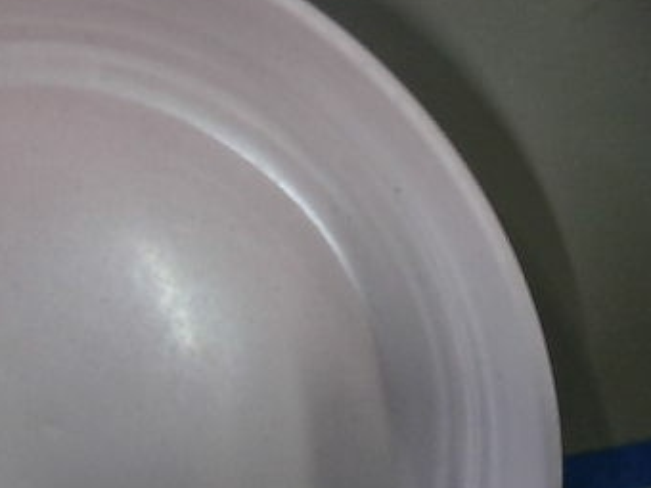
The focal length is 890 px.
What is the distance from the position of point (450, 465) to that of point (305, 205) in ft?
0.185

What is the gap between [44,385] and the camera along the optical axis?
18.9 centimetres

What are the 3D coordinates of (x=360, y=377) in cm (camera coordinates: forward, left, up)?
(17.5, -0.7, -2.6)

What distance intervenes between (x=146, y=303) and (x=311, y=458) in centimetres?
4.5

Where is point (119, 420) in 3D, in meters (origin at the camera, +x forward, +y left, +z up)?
(0.188, 0.042, -0.036)

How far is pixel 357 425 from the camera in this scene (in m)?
0.177

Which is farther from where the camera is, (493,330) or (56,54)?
(56,54)

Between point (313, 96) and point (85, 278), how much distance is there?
0.062 m

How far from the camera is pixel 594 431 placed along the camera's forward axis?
176 millimetres

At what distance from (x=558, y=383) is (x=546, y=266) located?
0.079 feet

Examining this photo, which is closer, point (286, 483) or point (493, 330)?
point (493, 330)

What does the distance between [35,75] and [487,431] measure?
0.110 meters

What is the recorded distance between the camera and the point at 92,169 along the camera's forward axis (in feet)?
0.594

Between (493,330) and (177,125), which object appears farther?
(177,125)

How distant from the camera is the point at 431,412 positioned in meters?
0.167

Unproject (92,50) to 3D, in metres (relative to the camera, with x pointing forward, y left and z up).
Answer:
(0.172, 0.044, 0.037)

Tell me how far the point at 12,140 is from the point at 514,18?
0.101m

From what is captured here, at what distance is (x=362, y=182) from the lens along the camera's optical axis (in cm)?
16.4

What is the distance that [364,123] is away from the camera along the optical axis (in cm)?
15.7

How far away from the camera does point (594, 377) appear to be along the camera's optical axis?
17.4 centimetres

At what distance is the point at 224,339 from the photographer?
0.179 metres
